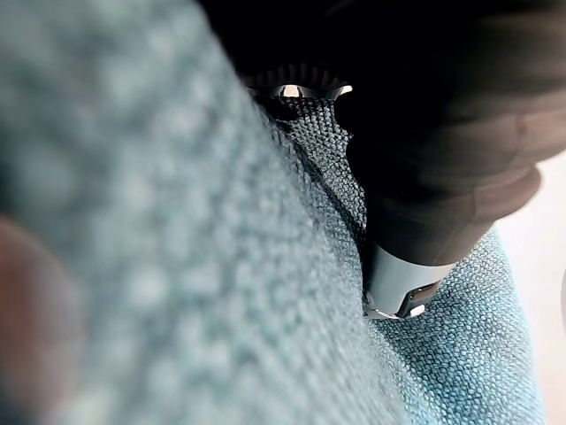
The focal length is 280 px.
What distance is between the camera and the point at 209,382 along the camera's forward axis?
3.7 cm

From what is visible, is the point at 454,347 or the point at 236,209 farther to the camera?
the point at 454,347

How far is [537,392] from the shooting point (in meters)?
0.090

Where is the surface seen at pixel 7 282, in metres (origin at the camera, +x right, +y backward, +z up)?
(-0.032, -0.031, -0.006)

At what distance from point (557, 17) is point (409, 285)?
0.192 feet

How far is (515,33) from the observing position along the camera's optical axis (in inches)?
1.56

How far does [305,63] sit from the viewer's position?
0.075 meters

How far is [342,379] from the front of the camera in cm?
5.7

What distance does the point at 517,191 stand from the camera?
5.5 centimetres

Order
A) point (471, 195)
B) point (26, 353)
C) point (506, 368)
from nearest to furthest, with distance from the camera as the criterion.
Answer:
point (26, 353)
point (471, 195)
point (506, 368)

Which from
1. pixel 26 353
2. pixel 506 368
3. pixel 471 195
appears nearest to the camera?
pixel 26 353

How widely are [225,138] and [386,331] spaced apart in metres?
0.084

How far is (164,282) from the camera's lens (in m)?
0.037

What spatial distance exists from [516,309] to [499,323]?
11 millimetres

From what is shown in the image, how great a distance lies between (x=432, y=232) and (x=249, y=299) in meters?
0.045

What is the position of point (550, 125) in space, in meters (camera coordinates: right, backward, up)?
(0.045, -0.047, 0.018)

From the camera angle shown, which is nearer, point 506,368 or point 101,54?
point 101,54

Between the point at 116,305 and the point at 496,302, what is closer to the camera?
the point at 116,305

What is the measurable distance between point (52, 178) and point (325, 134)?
79 mm

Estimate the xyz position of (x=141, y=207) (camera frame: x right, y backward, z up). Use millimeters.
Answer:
(-20, -37, 3)

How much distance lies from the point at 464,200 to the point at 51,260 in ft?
0.229

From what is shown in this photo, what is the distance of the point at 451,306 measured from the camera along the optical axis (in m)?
0.102

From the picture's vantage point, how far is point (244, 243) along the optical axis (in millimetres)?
47
